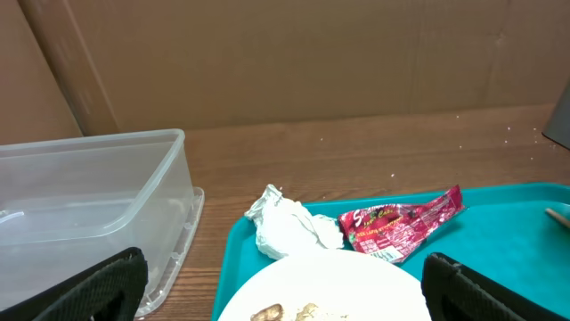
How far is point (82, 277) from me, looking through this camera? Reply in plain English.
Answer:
Somewhere near 7.0 cm.
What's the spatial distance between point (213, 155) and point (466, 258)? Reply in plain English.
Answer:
Just about 40.7 cm.
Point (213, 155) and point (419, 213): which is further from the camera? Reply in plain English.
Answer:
I'd go with point (213, 155).
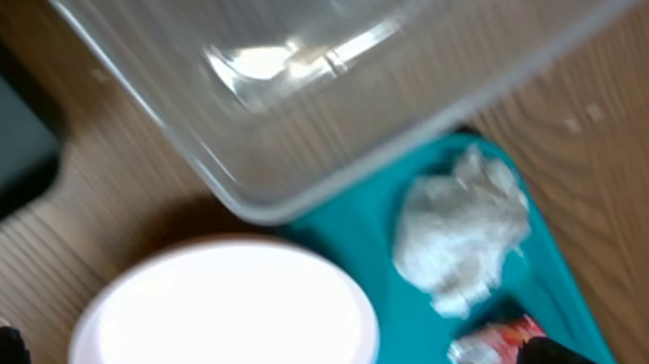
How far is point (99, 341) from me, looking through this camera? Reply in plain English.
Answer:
Somewhere near 29.6 cm.
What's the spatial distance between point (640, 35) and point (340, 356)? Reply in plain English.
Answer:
Just about 26.8 cm.
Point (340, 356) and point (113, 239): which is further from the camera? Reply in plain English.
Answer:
I'd go with point (340, 356).
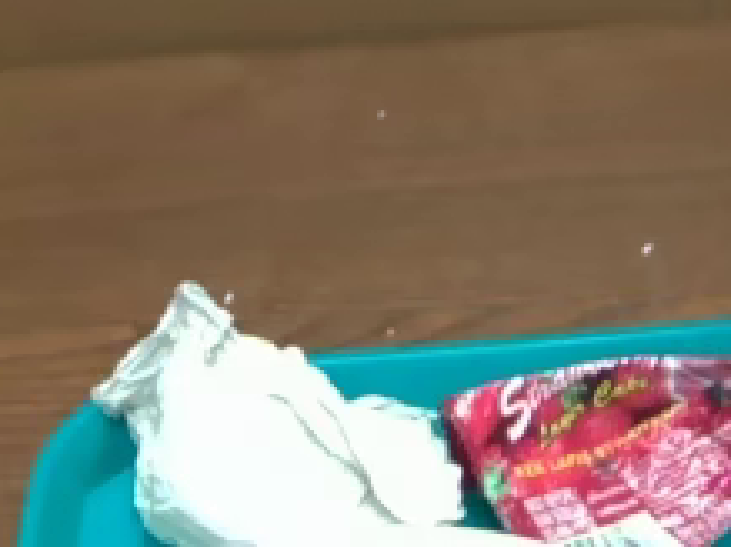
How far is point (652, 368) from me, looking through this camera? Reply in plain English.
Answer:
Somewhere near 32.5 cm.
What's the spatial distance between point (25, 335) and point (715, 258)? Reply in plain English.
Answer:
Just about 26.2 cm.
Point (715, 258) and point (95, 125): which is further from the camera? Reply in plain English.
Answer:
I'd go with point (95, 125).
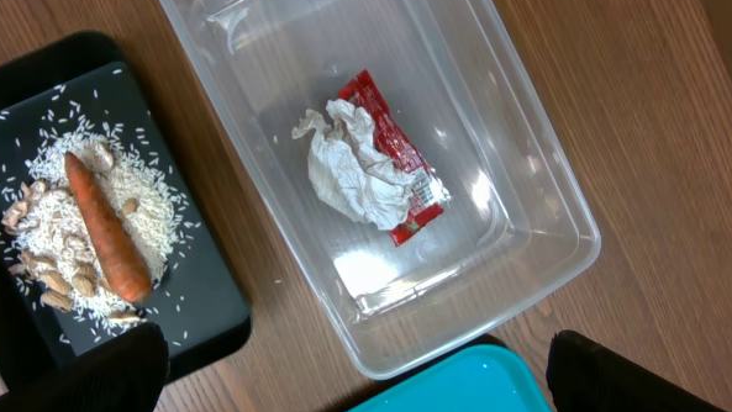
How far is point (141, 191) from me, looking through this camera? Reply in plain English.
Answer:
Somewhere near 33.2 cm.
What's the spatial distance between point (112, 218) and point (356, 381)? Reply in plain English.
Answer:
Just about 24.9 cm.
